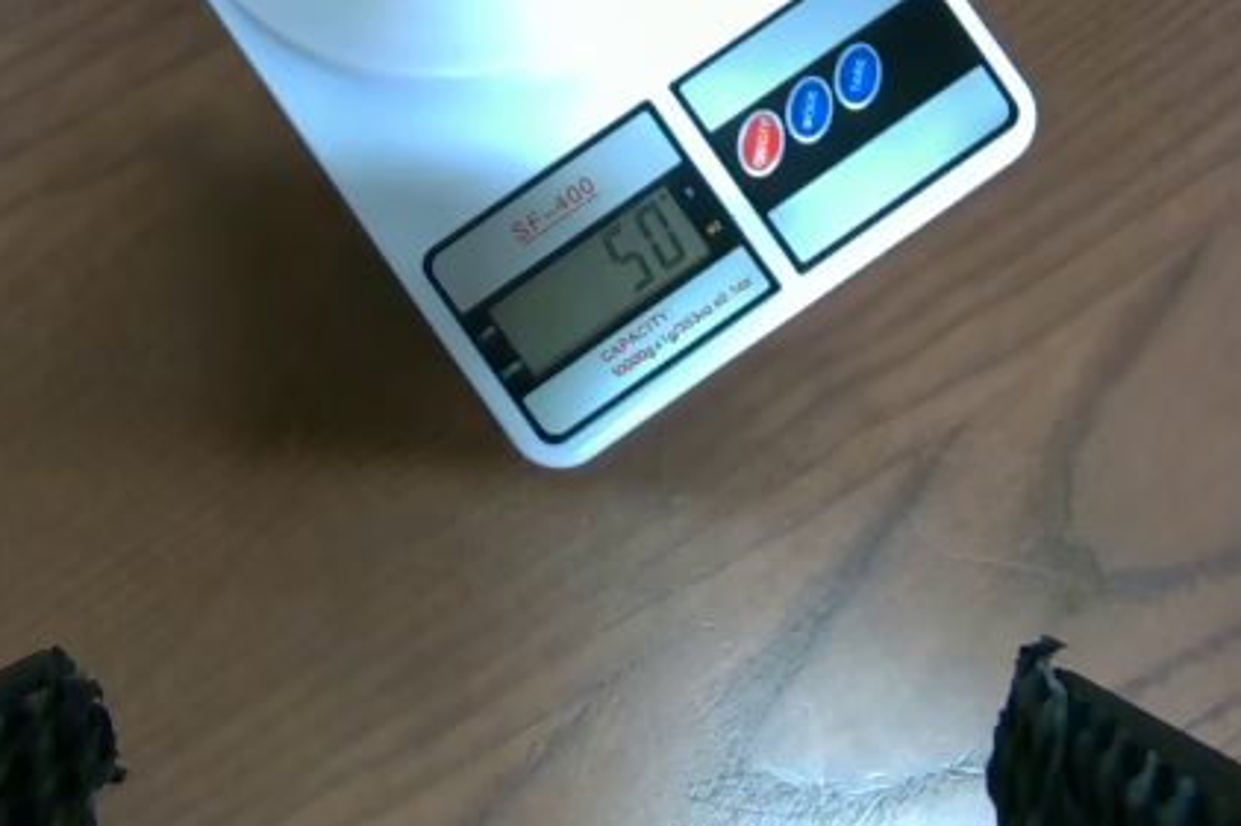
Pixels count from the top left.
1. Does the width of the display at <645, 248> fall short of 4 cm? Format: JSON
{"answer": true}
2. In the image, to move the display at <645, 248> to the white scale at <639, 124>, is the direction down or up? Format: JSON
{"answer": "up"}
